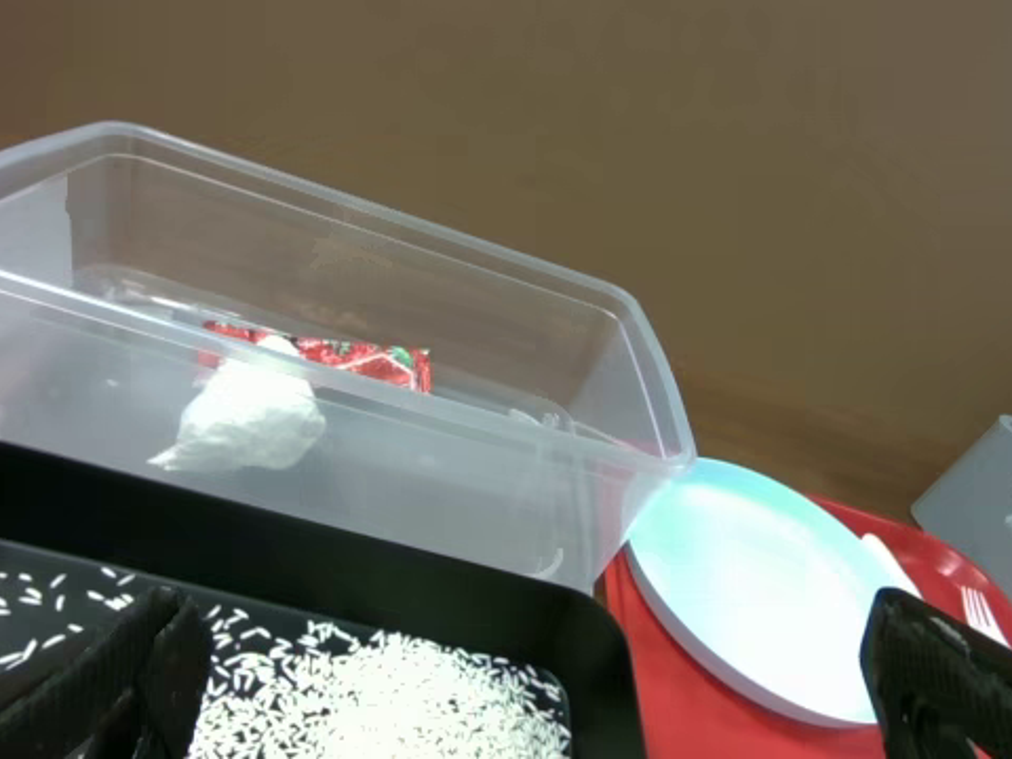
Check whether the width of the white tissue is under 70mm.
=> yes
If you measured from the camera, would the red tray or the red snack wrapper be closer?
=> the red tray
